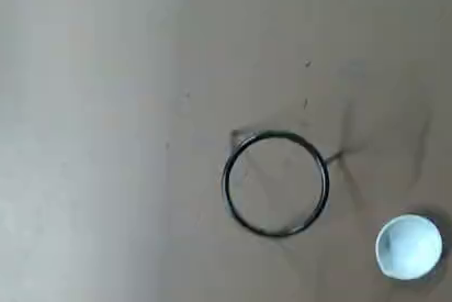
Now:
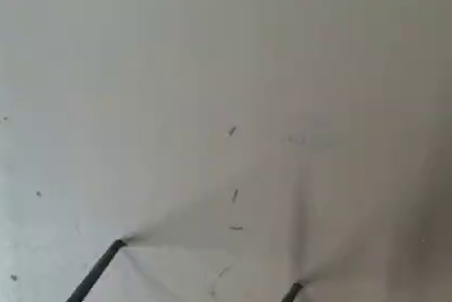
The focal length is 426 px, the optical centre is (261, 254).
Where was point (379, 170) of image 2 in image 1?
[389, 93]
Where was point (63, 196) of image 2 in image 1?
[205, 98]
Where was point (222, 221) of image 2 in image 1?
[297, 118]
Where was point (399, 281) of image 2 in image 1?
[397, 161]
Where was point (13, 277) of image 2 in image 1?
[170, 146]
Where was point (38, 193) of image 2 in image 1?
[191, 96]
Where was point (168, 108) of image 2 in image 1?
[272, 50]
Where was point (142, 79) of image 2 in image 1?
[259, 32]
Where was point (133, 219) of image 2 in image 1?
[245, 114]
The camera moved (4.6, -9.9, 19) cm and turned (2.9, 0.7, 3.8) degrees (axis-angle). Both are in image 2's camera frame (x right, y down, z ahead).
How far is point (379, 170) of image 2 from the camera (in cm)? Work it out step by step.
Same point in image 1: (389, 93)
Lens distortion: small
With the camera's turn undone = (389, 93) rotated by (-2.9, -0.7, -3.8) degrees = (371, 110)
Disparity in y = 110 - 170 = -60 px
Pixels from centre = 110 - 254 = -144 px
Depth = (focal length * move down - pixels from centre * move ahead) / disparity = (426 * (-9.9) - (-144) * 19) / (-60) = (-4217.4 - (-2736)) / (-60) = -1481.4 / (-60) = 24.7 cm
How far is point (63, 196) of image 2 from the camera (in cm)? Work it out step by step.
Same point in image 1: (205, 98)
Lens distortion: small
With the camera's turn undone = (205, 98) rotated by (-2.9, -0.7, -3.8) degrees = (191, 126)
Disparity in x = 191 - 63 = 128 px
Pixels from centre = 191 - 261 = -70 px
Depth = (focal length * move right - pixels from centre * move ahead) / disparity = (426 * 4.6 - (-70) * 19) / 128 = (1959.6 - (-1330)) / 128 = 3289.6 / 128 = 25.7 cm
